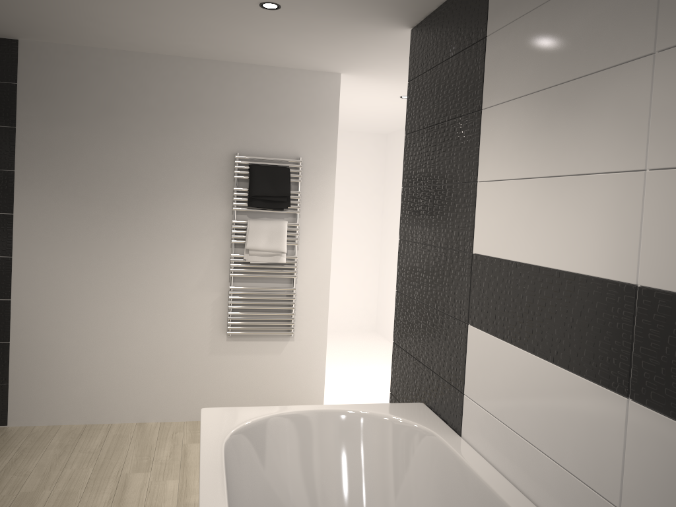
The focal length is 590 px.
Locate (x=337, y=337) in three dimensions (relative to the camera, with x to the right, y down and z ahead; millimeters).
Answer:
(-4, 1248, 7106)

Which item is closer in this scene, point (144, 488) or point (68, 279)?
point (144, 488)

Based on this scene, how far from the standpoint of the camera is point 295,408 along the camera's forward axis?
8.35ft

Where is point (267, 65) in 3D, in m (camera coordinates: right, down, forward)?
(-0.49, -1.19, 4.10)

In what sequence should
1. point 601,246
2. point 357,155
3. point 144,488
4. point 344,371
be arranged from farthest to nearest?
point 357,155
point 344,371
point 144,488
point 601,246

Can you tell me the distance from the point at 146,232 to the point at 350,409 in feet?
6.95

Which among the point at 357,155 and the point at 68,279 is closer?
the point at 68,279

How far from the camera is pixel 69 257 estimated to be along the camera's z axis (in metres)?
3.89

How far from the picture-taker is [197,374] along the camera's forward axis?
4.12 meters

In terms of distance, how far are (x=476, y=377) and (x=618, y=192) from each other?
3.24 feet

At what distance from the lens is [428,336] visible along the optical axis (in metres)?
2.70

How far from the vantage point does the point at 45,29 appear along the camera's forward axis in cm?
350

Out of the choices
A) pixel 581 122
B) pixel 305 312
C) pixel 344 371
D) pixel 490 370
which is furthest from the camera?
pixel 344 371

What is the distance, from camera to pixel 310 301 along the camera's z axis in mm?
4272

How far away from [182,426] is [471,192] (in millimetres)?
2772

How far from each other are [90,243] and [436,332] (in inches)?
98.2

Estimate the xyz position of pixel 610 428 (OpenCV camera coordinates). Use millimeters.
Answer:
(696, 495, 1495)

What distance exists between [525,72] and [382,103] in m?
3.43

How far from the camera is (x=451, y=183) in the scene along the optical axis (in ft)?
8.28

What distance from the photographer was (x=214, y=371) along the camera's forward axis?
163 inches

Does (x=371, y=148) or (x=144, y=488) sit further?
(x=371, y=148)

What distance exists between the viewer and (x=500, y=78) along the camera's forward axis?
7.02 ft

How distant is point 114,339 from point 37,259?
2.38ft
